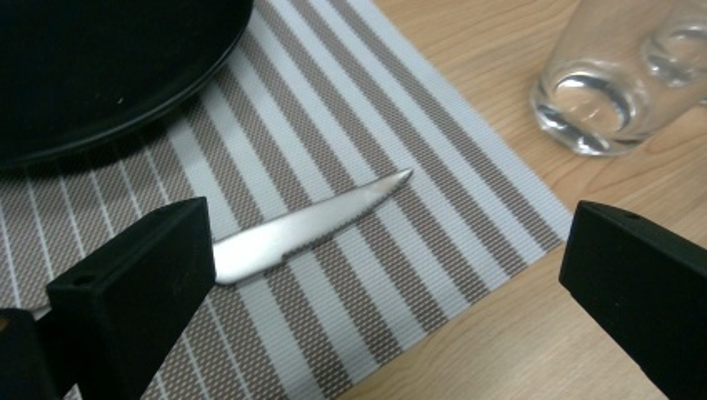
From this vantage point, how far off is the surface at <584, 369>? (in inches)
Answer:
5.6 in
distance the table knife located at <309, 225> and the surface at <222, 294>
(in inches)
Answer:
1.8 in
